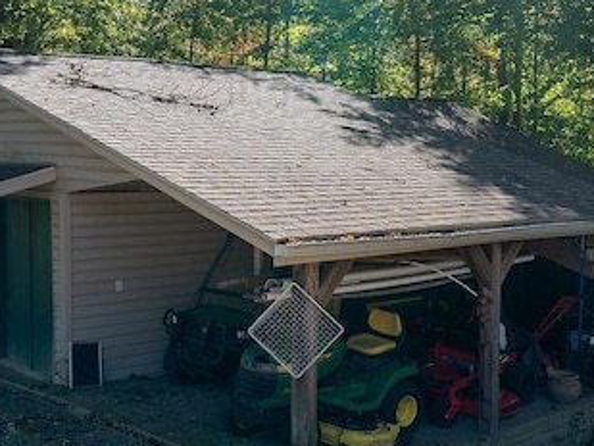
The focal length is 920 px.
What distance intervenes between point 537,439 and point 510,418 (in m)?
0.34

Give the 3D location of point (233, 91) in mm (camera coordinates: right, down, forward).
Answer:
(-847, -1761, 12333)

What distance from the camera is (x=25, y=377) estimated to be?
36.7 feet

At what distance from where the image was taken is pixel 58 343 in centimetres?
1053

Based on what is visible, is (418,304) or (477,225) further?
(418,304)

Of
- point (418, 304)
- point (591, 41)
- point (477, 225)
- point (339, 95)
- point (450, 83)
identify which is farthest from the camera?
point (450, 83)

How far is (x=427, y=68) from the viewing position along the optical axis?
25862mm

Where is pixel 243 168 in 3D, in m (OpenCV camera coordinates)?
(-0.50, -0.51, 8.56)

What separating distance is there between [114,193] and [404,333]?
12.4 ft

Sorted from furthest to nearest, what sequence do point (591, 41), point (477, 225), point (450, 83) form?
point (450, 83) → point (591, 41) → point (477, 225)

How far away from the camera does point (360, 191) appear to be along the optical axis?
875 cm

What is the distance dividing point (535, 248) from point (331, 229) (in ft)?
14.0

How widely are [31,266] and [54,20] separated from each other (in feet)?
36.1

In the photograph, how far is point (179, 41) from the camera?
84.3 ft

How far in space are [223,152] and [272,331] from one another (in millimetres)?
2286

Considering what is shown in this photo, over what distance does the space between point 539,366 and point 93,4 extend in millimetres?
14469

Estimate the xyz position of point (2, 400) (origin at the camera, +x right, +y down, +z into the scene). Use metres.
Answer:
(-3.23, 1.95, 10.19)

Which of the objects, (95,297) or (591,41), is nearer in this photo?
(95,297)

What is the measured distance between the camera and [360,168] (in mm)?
9701

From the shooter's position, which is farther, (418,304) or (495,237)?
(418,304)

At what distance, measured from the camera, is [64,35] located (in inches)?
842

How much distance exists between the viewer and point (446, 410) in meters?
9.08

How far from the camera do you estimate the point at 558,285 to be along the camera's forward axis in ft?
41.2
